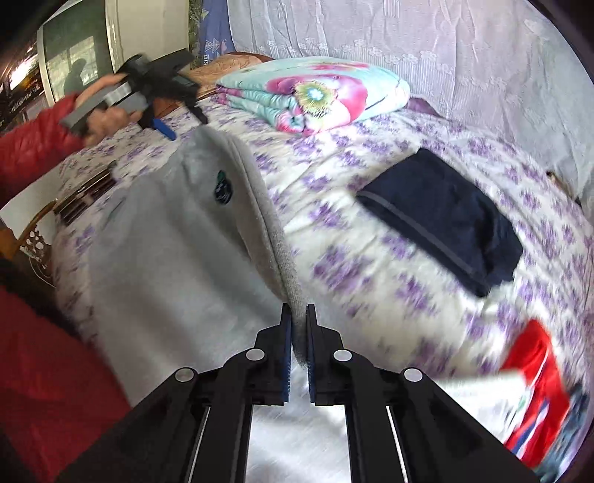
nearer item, pixel 218,262 vs pixel 348,89 - Pixel 218,262.
d(pixel 259,204, pixel 139,260) - 177 millimetres.
measured depth of pixel 367,349 - 207 millimetres.
estimated 3D distance, pixel 169,80 to pixel 367,349 - 402 millimetres.
larger camera distance pixel 169,80 or pixel 259,204 - Pixel 169,80.
sensor-to-pixel 139,260 distance - 215 millimetres.
pixel 256,282 ↔ pixel 348,89 distance - 454 millimetres.
